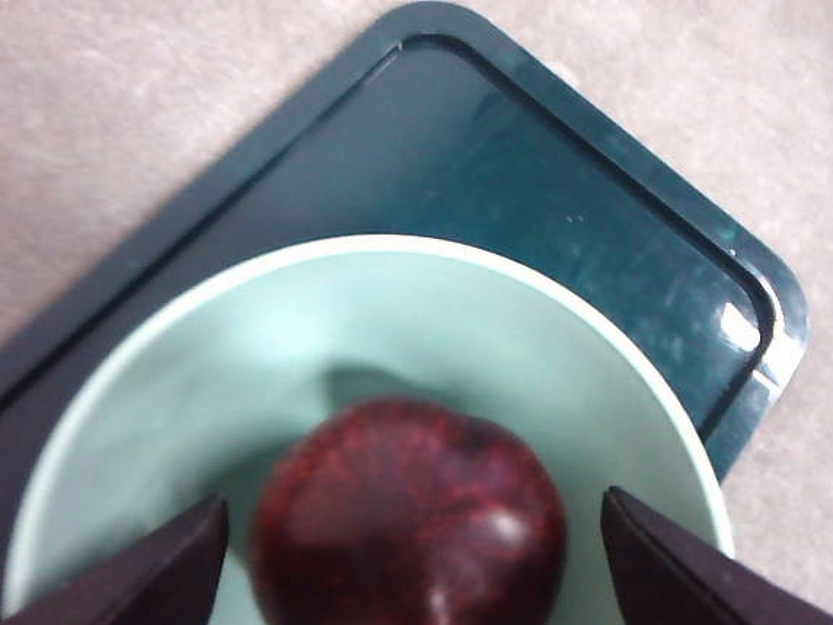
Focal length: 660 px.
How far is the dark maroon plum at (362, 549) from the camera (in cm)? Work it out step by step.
Physical span ≈ 5.6 cm
Edge pixels: (252, 549), (564, 549)
Apparent span = 564 - 252 = 312 px
Depth = focal length × physical span / apparent span = 660 × 5.6 / 312 = 11.8 cm
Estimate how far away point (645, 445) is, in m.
0.13
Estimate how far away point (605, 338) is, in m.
0.13
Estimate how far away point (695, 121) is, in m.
0.22
